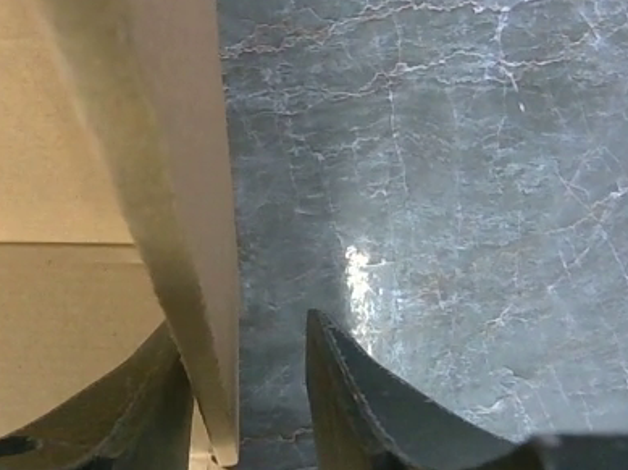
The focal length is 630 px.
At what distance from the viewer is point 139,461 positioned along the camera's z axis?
0.250ft

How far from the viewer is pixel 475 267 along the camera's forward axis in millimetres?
190

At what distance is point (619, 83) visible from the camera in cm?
18.8

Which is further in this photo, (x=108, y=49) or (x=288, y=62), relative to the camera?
(x=288, y=62)

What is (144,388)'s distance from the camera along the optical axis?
9.4 centimetres

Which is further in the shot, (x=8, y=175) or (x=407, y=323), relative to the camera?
(x=407, y=323)

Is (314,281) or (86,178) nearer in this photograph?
(86,178)

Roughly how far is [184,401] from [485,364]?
0.349 ft

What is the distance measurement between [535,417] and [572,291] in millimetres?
39

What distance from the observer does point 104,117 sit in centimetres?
6.2

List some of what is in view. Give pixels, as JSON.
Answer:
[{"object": "wall", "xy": [175, 89]}]

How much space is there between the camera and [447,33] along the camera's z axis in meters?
0.184

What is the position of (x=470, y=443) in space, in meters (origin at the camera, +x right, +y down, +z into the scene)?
(0.018, 0.024, 0.075)

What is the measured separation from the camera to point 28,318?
0.559ft

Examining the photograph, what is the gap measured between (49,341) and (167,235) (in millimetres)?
110

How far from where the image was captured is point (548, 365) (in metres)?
0.194

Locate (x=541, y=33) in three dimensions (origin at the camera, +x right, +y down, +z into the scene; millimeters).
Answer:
(65, -58, 185)

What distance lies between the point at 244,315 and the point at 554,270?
92 millimetres
